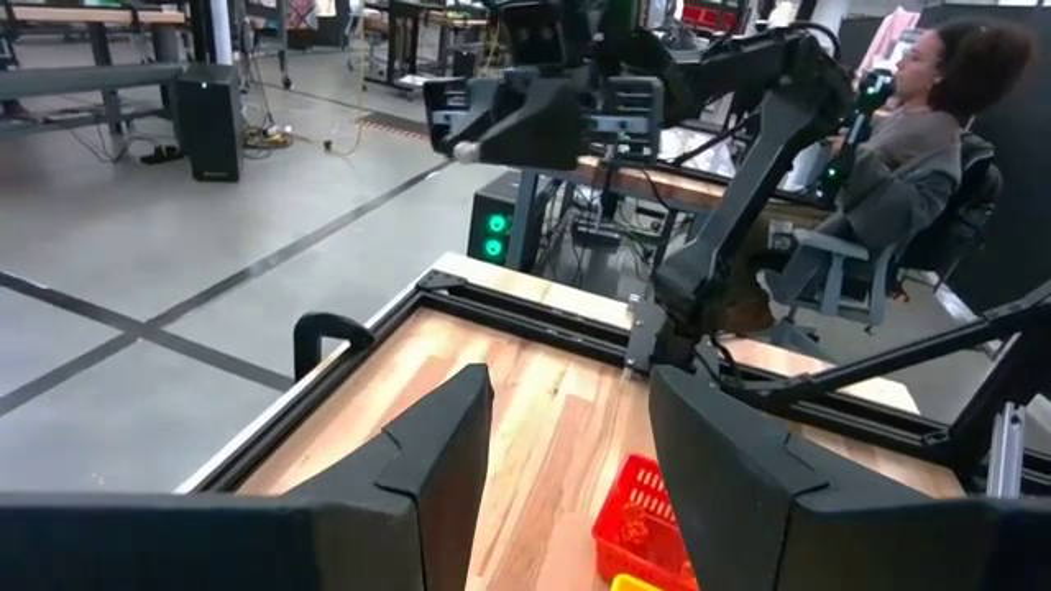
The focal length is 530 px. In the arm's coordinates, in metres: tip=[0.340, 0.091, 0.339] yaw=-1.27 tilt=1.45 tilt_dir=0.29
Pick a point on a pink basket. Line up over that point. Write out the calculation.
Pink basket: pixel (646, 524)
Going straight down, the gripper lands: below the picture
Offset right in the picture ≈ 0.150 m
Offset up in the picture ≈ 0.263 m
Picture right, in the arm's axes = (cos(yaw), sin(yaw)) = (cos(-1.27), sin(-1.27)) = (0.296, -0.955)
Picture up, in the arm's axes = (-sin(yaw), cos(yaw)) = (0.955, 0.296)
Move = offset right × picture right + offset up × picture up = 0.150 × (0.296, -0.955) + 0.263 × (0.955, 0.296) = (0.296, -0.065) m
New position = tip + move = (0.340, 0.091) + (0.296, -0.065) = (0.636, 0.026) m
Length of the move = √(0.296² + (-0.065)²) = 0.303 m
Lined up before the move (within 0.02 m)? 0.303 ≥ 0.02, so no
